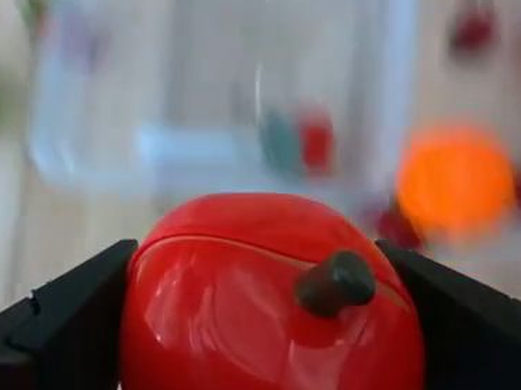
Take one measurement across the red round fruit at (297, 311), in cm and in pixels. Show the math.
Actual size: about 5.1 cm
Opposite edges: (122, 311), (416, 311)
Apparent size = 416 - 122 = 294 px
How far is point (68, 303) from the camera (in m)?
0.072
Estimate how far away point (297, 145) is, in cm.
25.4
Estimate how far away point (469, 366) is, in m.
0.071
